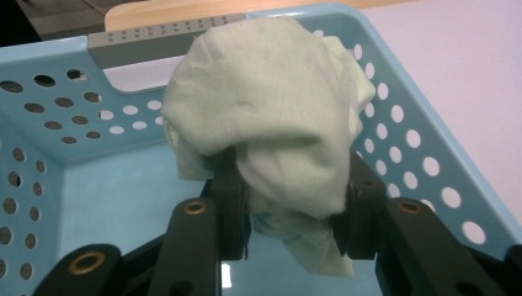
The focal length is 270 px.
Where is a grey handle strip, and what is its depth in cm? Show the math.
Position in the image: (160, 38)
Endpoints: (165, 23), (169, 57)
Size in the image = √((169 - 165)² + (57 - 23)²) = 34 px
Physical size ≈ 1.7 cm
Distance from the camera = focal length · physical size / size in the image = 270 · 1.7 / 34 = 13.5 cm
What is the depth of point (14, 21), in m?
0.81
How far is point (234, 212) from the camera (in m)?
0.07
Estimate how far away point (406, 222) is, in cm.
6.3
